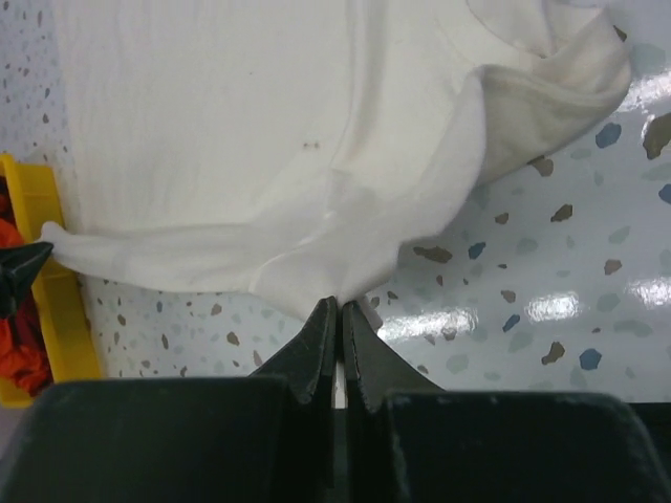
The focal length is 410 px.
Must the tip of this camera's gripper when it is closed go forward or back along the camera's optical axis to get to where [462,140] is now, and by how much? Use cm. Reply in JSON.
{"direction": "forward", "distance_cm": 13.6}

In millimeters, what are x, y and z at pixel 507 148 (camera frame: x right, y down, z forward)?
(111, -74, 279)

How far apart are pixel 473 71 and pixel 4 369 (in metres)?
0.743

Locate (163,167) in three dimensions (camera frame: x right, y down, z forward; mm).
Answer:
(-213, -107, 482)

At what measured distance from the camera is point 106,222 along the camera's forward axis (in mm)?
563

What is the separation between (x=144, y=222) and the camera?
0.516 meters

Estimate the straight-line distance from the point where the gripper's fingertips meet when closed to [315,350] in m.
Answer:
0.056

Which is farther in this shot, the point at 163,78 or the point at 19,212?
the point at 19,212

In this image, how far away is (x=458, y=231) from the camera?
308 mm

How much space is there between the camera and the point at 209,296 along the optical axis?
0.468m

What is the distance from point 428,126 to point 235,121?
204mm

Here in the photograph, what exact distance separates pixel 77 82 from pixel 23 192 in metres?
0.175

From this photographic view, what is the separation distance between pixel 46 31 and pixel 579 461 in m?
0.780

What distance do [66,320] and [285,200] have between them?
17.15 inches

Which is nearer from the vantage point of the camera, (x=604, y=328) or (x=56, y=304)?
(x=604, y=328)

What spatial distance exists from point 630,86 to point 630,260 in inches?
4.11

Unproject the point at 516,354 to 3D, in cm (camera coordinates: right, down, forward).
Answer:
(12.5, 7.0, 29.7)

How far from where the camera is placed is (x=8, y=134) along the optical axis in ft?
2.257

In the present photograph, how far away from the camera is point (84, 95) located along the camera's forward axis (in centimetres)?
55.1

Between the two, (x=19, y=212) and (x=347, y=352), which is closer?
(x=347, y=352)

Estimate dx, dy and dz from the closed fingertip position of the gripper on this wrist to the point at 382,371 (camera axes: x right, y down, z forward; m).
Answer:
(0.009, 0.005, -0.068)

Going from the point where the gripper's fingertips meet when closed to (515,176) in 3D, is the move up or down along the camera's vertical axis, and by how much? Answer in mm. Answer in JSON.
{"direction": "up", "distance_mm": 74}

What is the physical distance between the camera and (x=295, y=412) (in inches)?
1.69

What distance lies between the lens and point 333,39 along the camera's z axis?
0.342m

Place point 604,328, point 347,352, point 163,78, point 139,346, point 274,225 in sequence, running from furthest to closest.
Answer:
point 139,346, point 163,78, point 274,225, point 604,328, point 347,352

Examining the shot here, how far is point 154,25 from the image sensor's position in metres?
0.457

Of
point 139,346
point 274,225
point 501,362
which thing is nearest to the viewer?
point 501,362
